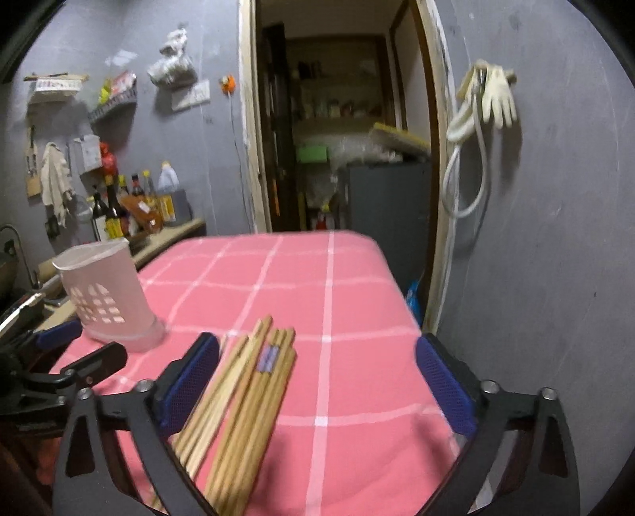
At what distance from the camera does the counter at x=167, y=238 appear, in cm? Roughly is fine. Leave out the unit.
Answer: 67
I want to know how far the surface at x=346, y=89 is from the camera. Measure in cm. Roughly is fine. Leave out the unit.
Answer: 167
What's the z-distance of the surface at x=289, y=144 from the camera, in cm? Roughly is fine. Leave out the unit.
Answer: 146
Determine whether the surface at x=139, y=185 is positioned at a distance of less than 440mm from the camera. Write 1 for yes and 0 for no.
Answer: 0
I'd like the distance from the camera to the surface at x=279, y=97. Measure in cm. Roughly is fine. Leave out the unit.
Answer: 131
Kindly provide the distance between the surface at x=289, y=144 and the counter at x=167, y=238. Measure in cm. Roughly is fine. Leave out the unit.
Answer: 110
